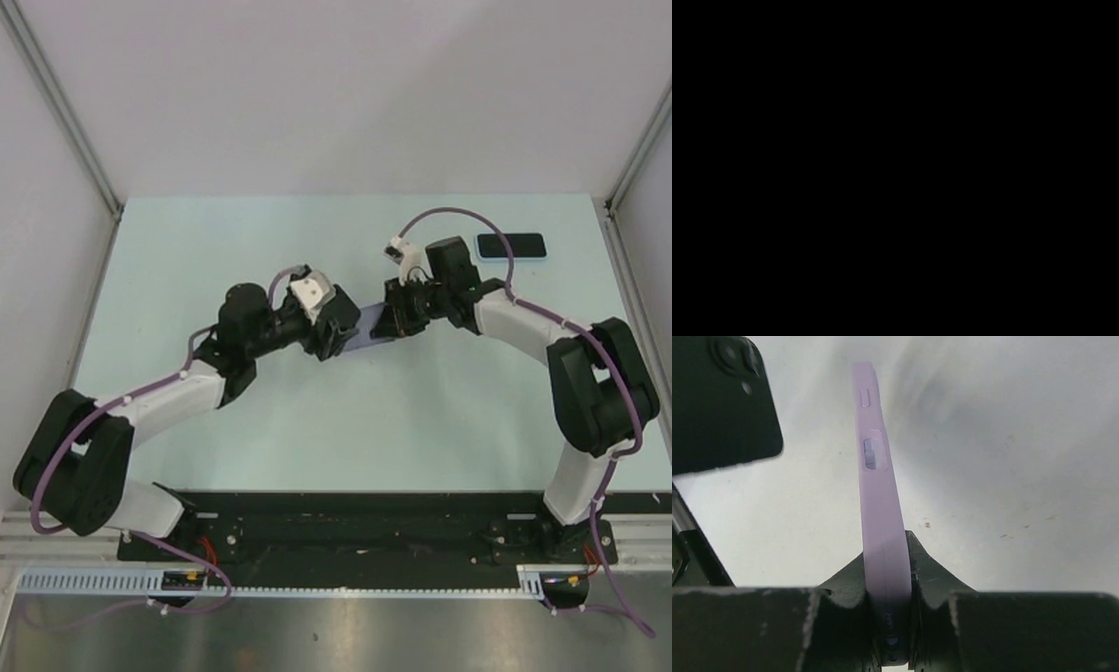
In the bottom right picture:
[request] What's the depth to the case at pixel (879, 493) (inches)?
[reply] About 3.8 inches.
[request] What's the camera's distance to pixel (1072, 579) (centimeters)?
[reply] About 18.5 centimeters.
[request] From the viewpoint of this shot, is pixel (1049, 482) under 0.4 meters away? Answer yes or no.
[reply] Yes.
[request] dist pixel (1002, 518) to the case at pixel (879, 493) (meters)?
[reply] About 0.134 meters.
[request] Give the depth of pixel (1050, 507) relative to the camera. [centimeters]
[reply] About 18.8 centimeters.
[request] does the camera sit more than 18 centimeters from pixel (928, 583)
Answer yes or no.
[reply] No.
